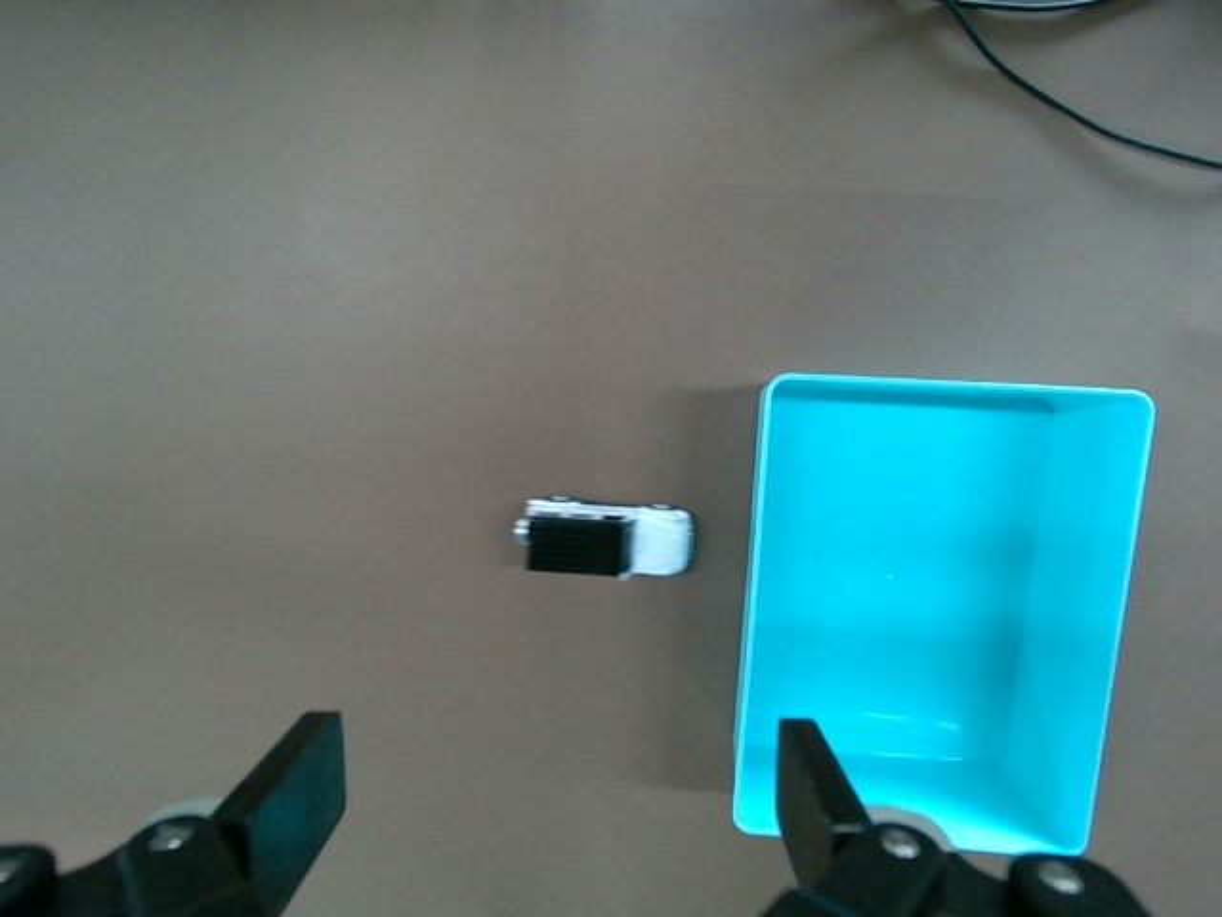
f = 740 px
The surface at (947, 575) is 0.0 centimeters above the work surface.
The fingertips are 42.3 centimeters off the work surface.
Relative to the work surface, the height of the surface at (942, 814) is 6.2 centimeters.
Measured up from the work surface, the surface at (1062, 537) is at 2.9 centimeters.
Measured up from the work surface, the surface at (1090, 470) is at 4.9 centimeters.
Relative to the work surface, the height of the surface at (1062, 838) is 8.7 centimeters.
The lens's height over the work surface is 57.6 centimeters.
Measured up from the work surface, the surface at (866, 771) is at 1.8 centimeters.
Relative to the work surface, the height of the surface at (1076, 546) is 4.6 centimeters.
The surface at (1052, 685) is 4.2 centimeters above the work surface.
